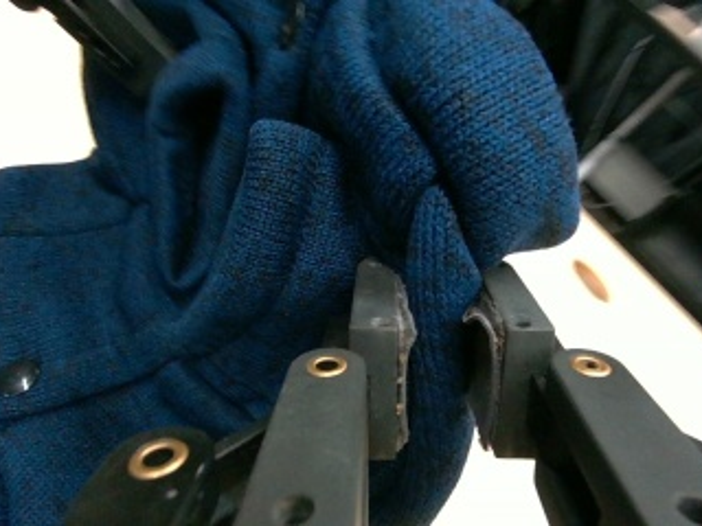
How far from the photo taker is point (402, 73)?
0.277 feet

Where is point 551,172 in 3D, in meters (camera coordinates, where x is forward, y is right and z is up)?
(0.080, 0.035, 0.016)

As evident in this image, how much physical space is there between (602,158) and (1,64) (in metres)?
1.697

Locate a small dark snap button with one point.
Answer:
[14, 375]

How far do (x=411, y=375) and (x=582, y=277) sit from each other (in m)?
0.347

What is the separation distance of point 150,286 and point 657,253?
1.213m

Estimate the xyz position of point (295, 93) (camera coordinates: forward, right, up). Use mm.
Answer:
(137, -16, 48)

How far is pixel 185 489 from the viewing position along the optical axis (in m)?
0.056

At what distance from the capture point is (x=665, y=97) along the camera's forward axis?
1.385 meters

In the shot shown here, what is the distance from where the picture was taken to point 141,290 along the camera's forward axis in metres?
0.180

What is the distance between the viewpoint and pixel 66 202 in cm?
20.6

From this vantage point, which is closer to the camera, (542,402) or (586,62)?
(542,402)

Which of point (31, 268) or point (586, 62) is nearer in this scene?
point (31, 268)

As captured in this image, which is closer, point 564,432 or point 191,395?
point 564,432

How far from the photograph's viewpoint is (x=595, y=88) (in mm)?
1720

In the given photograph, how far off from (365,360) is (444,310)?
1.9 centimetres

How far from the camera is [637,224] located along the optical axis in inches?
45.48

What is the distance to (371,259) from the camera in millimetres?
101
